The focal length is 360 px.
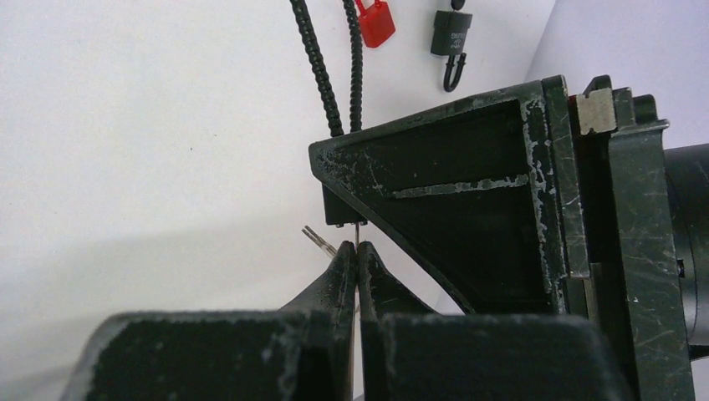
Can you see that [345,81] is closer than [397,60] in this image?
Yes

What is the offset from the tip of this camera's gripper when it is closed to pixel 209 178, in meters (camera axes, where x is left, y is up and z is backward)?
(0.129, 0.038, -0.165)

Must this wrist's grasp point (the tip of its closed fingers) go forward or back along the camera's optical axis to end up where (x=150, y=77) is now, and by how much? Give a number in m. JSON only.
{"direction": "forward", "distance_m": 0.103}

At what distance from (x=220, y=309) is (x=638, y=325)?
37.7 centimetres

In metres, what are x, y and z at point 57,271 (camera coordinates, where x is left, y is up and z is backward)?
(0.220, -0.052, -0.261)

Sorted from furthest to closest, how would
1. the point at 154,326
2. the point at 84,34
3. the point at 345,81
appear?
the point at 345,81, the point at 84,34, the point at 154,326

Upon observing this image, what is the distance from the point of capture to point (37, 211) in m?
0.239

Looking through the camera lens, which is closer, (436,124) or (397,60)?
(436,124)

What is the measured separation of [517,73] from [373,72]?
37.1 cm

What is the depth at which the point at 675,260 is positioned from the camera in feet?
0.261

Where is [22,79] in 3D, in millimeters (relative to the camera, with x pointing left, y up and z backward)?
(197, 71, -209)

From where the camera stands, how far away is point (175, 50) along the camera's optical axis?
257mm

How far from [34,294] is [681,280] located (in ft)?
1.177

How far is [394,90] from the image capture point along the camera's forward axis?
0.434 meters

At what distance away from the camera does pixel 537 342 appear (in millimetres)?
32

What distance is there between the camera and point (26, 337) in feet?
0.869

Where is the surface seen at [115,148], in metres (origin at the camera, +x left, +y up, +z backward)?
(0.173, 0.038, -0.255)

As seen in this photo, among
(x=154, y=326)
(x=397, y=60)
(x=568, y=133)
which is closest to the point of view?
(x=154, y=326)

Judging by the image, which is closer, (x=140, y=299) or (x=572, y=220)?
(x=572, y=220)

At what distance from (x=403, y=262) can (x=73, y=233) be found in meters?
0.474

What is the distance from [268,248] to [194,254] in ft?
0.270

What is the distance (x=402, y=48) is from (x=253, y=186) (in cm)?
23.2

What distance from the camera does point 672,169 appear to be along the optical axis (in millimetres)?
94

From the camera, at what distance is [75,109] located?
0.231 m

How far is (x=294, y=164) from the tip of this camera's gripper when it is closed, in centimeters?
24.0

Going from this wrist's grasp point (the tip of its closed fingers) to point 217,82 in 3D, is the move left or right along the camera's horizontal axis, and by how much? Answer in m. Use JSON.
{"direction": "left", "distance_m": 0.111}

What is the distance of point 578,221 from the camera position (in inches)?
3.34
